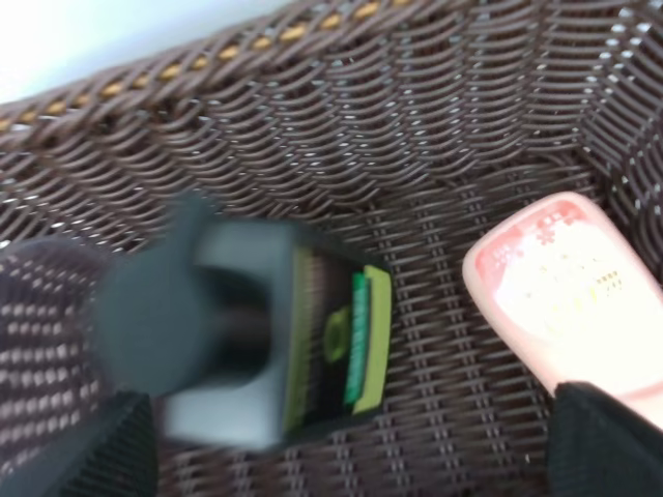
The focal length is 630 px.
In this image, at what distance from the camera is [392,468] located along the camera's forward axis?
0.919 ft

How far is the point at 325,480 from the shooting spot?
0.929 feet

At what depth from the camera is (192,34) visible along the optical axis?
0.344 meters

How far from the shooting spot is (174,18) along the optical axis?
34.8 cm

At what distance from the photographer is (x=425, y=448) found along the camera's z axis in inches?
11.01
